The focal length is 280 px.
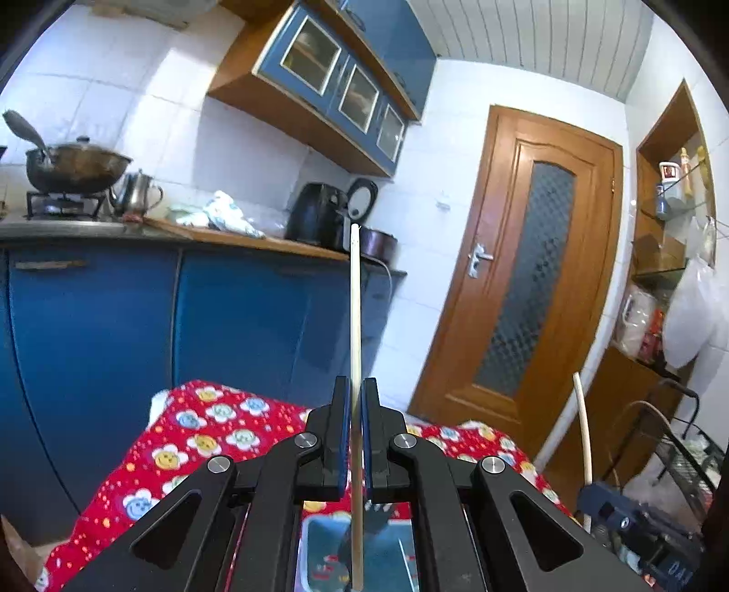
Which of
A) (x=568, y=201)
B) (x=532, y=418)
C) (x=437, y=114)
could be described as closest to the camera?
(x=568, y=201)

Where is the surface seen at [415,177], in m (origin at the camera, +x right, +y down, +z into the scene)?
(0.334, -0.788, 1.491)

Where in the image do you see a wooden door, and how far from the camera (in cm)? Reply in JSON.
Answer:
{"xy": [523, 296], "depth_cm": 126.8}

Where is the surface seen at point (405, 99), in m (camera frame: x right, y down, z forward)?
(0.255, -1.154, 1.193)

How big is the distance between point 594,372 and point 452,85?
6.142ft

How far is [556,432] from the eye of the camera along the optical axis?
1156mm

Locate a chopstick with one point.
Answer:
(354, 318)

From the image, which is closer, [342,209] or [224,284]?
[224,284]

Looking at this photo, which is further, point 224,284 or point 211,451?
point 224,284

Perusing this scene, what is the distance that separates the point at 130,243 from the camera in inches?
14.71

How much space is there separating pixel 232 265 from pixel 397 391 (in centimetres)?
129.2

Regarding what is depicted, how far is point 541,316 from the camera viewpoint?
1.233 metres

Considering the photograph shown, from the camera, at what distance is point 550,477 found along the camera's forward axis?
103.6 centimetres

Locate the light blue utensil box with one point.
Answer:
(370, 555)

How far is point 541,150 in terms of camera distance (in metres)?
1.117

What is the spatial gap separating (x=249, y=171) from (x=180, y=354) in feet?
2.875

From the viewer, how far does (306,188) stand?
1145 millimetres

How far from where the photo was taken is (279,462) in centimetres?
6.5

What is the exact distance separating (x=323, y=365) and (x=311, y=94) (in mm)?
1081

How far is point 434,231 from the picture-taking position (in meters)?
1.472
